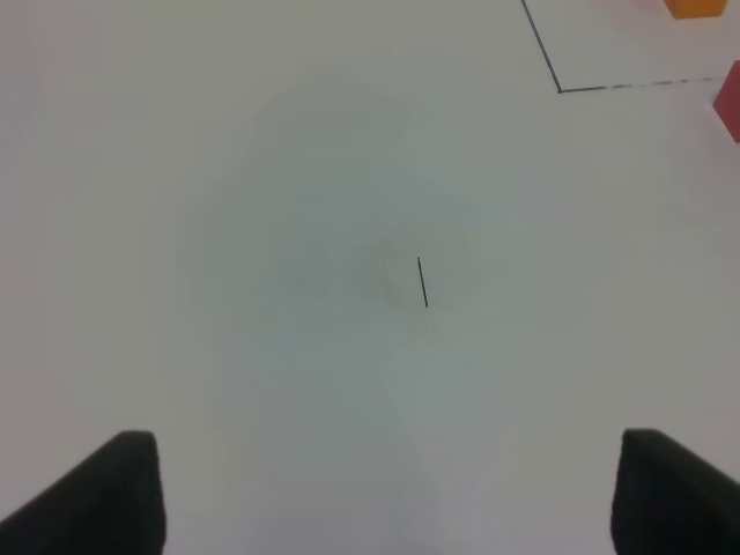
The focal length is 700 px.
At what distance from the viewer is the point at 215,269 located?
431mm

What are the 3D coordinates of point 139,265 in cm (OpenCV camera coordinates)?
(-14.6, -1.0, 43.4)

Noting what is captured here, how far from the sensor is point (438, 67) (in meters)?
0.542

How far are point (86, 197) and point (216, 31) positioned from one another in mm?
190

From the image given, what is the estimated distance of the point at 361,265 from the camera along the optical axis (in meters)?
0.432

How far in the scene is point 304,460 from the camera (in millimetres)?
359

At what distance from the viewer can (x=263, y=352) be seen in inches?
15.62

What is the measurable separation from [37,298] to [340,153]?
214mm

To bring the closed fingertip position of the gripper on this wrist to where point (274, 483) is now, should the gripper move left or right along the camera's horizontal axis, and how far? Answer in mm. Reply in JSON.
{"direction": "left", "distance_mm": 54}

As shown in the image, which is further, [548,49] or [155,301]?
[548,49]

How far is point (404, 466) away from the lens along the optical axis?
1.169 feet

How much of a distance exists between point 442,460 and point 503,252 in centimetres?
14.2

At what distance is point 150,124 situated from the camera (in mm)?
509

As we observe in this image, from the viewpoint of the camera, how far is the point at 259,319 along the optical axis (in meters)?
0.409

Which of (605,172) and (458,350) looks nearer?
(458,350)

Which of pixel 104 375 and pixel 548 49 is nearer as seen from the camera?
pixel 104 375

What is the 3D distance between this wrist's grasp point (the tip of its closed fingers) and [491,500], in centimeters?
24.1

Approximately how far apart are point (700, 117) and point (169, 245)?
1.236ft

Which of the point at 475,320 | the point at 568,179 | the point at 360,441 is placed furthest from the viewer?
the point at 568,179

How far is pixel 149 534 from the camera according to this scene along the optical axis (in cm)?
11.5

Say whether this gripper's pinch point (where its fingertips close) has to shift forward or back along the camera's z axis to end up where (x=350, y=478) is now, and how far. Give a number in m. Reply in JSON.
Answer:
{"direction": "forward", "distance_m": 0.229}

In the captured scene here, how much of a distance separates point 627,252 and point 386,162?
168 millimetres

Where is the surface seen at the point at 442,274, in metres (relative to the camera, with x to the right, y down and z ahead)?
(0.040, -0.004, 0.427)

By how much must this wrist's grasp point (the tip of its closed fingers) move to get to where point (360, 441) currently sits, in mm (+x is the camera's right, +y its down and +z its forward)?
(-12, 53, 241)

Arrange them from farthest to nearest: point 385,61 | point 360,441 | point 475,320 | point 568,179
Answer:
1. point 385,61
2. point 568,179
3. point 475,320
4. point 360,441

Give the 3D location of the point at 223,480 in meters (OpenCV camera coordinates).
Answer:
(-0.077, 0.099, 0.353)

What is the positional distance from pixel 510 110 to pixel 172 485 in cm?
34.1
